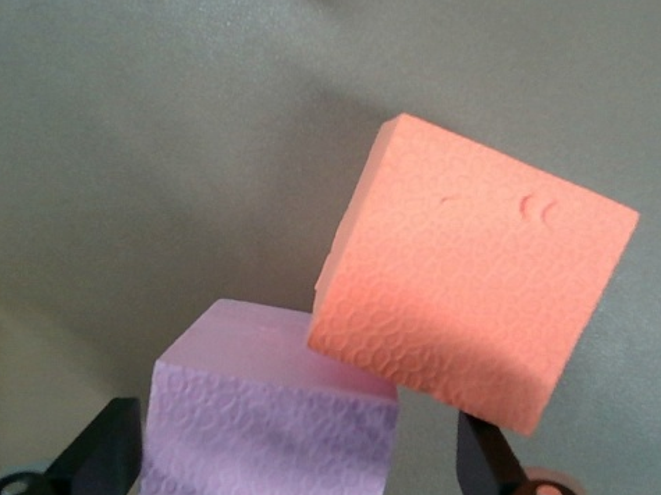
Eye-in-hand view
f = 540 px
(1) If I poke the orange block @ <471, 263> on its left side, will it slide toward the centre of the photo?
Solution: no
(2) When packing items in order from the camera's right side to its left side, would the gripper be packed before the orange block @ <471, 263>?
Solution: no
